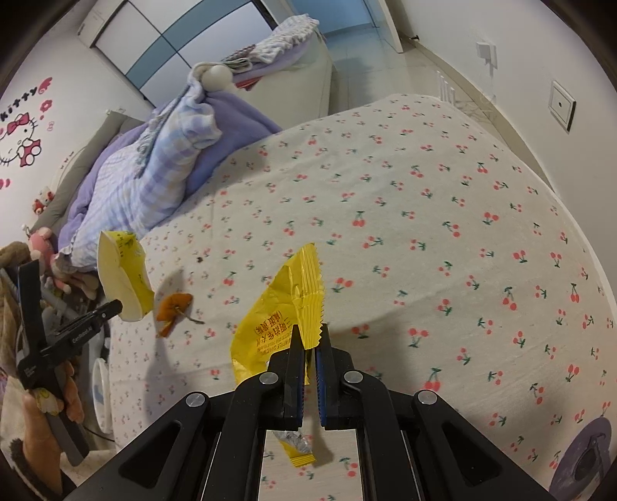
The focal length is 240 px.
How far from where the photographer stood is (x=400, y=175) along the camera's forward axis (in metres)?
0.23

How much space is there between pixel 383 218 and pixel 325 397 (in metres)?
0.18

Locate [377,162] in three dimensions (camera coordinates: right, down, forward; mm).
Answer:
(77, -126, 244)

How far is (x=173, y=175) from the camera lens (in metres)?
0.32

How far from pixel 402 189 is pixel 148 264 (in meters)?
0.44

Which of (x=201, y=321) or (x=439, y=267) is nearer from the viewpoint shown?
(x=439, y=267)

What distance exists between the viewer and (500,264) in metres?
0.15

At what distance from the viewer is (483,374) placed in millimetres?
125

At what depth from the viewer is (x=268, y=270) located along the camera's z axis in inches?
9.57

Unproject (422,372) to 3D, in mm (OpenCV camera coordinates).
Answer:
(81, 73, 147)

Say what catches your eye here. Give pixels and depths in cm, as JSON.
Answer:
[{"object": "yellow wrapper", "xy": [282, 308], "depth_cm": 13.5}]

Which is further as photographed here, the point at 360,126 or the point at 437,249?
the point at 360,126

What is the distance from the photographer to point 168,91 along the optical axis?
1.66 meters

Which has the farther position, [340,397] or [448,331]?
[448,331]

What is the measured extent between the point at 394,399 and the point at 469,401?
112 millimetres

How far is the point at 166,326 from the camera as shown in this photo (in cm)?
26.9

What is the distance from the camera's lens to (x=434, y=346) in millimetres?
151
